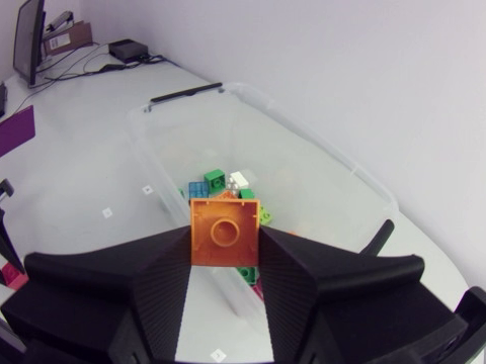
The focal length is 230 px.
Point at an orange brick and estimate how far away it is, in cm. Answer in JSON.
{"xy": [225, 231], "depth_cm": 10.2}
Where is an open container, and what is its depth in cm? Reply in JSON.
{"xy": [318, 142], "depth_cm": 25.9}
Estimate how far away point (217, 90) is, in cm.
30.9
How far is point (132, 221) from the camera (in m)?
0.35
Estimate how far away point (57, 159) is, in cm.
42.0
